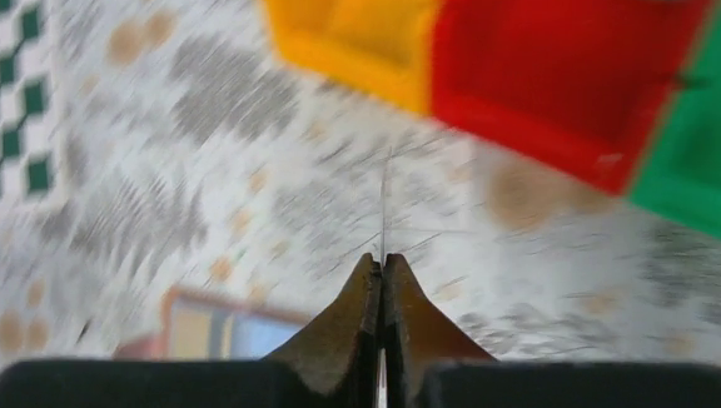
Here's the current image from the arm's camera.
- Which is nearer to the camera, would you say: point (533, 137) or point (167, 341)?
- Point (533, 137)
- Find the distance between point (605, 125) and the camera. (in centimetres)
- Roughly 30.7cm
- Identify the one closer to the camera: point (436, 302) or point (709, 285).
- Point (709, 285)
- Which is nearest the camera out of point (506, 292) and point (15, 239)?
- Point (506, 292)
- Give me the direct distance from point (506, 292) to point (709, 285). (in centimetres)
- Roughly 11.3cm
